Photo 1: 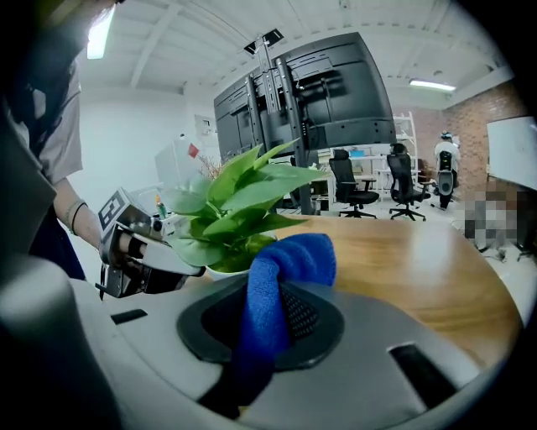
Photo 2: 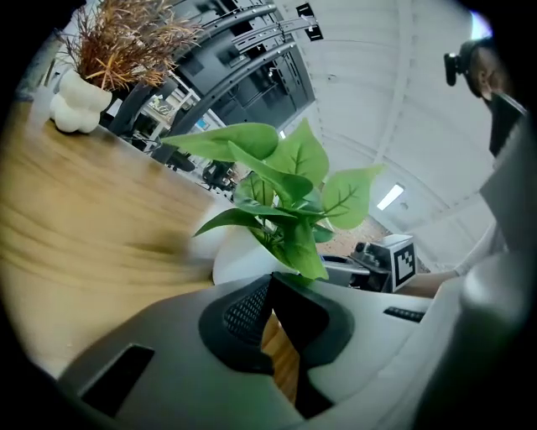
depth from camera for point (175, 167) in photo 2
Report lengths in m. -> 1.489m.
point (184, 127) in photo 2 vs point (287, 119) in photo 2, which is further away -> Point (287, 119) in photo 2.
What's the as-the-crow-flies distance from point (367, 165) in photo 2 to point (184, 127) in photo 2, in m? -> 3.200m.
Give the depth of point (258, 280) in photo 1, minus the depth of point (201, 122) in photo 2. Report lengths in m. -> -1.990m.
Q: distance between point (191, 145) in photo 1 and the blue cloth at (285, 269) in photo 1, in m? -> 1.762m.
